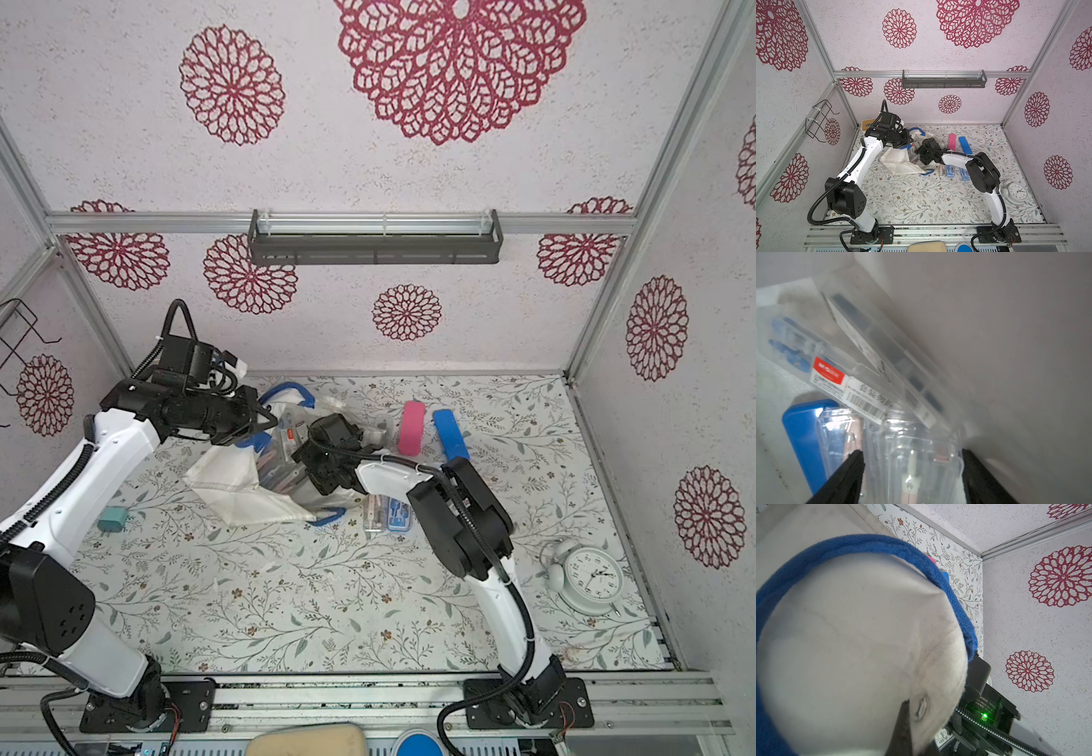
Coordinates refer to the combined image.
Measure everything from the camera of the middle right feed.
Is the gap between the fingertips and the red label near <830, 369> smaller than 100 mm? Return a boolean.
true
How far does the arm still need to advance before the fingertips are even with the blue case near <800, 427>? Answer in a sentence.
The blue case near <800, 427> lies ahead of the gripper tips, along the gripper axis, by 2.9 cm.
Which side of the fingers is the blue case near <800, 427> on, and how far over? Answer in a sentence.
Taken left-right from the claw, the blue case near <800, 427> is located 9.3 cm to the left.
